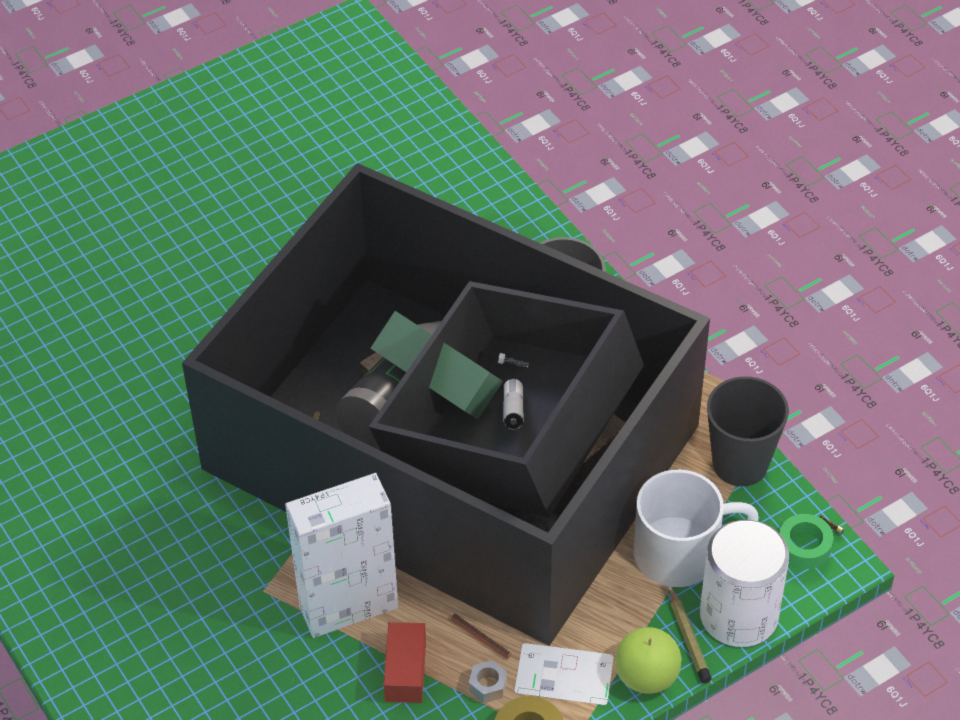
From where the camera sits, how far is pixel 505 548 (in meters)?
1.995

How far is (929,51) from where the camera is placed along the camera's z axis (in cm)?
380.4

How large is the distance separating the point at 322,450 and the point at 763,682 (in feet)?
3.854

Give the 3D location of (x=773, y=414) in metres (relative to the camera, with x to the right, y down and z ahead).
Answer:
(0.287, 0.053, 2.169)

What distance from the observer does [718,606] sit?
6.678 ft

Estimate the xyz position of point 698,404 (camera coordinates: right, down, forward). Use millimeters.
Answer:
(217, 44, 2201)

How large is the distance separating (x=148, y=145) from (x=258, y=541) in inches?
21.98

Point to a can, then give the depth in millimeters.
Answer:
(743,583), 1993 millimeters

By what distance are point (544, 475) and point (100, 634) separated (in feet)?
1.496

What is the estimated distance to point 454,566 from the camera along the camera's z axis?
2.069 metres

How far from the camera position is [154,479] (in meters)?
2.205

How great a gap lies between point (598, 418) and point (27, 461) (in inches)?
23.19

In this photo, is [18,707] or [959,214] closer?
[18,707]

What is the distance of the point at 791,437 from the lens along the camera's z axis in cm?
329.4

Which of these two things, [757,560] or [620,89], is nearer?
[757,560]

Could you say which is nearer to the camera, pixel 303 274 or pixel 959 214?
pixel 303 274

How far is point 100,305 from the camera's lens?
2347 mm

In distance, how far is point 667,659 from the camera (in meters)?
2.011
